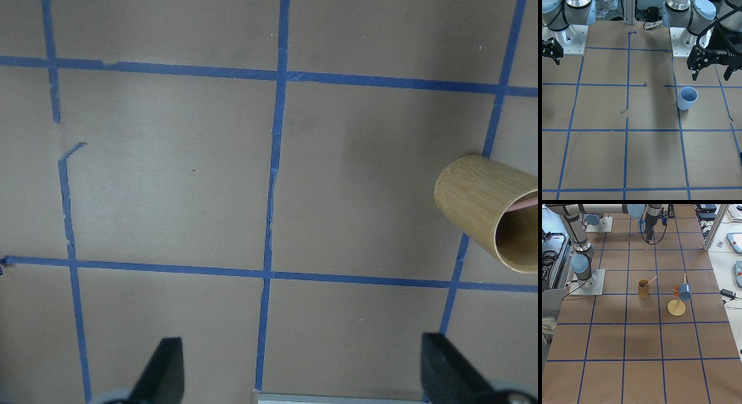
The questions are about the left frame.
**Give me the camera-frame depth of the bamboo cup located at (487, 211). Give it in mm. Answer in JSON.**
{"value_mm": 344}

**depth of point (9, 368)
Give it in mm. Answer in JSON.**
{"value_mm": 546}

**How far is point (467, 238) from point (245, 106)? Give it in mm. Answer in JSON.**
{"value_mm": 308}

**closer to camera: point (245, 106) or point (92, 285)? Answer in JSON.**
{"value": "point (245, 106)"}

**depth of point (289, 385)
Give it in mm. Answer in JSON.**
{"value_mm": 548}

